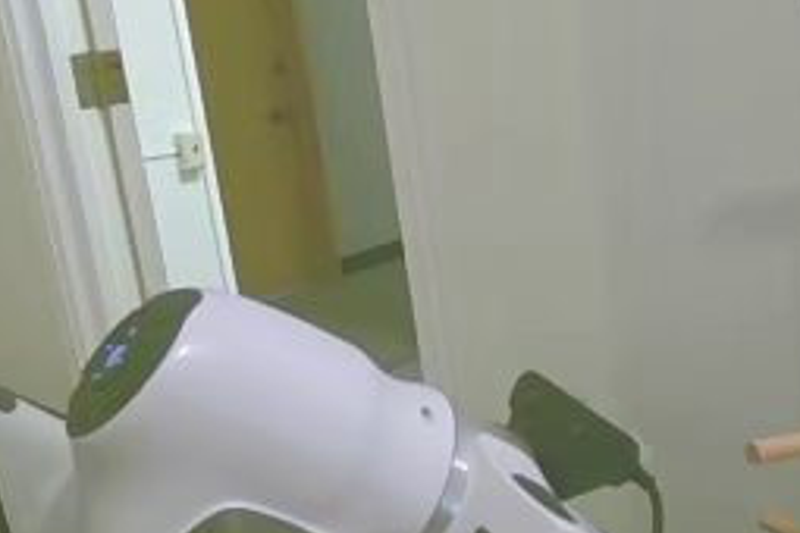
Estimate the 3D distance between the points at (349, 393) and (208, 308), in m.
0.063
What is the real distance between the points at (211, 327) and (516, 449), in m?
0.146
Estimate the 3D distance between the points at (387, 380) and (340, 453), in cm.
4.8
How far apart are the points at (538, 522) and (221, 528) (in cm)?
12.0
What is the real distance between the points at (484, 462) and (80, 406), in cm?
15.9
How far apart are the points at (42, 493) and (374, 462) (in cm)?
16.1
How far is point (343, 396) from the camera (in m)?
0.478
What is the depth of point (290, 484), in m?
0.468
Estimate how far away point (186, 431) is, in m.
0.449
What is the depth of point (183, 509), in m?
0.454
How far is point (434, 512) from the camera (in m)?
0.497
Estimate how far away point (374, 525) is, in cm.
49.2
